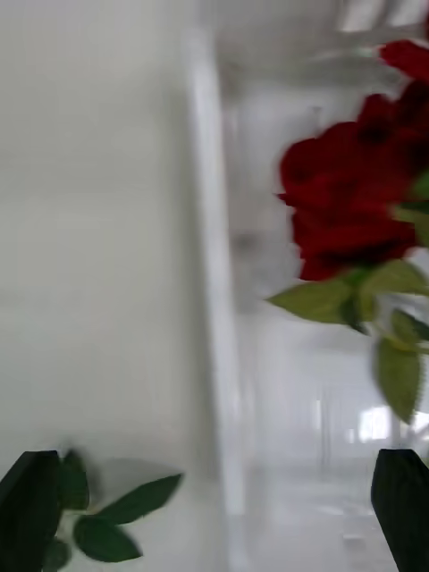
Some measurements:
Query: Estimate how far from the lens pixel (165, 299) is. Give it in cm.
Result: roughly 24.8 cm
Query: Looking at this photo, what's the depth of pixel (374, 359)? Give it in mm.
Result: roughly 234 mm
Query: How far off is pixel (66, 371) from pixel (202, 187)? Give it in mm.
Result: roughly 174 mm
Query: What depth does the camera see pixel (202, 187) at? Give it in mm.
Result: roughly 193 mm
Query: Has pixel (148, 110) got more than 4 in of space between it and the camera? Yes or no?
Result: yes
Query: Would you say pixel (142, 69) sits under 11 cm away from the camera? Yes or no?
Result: no
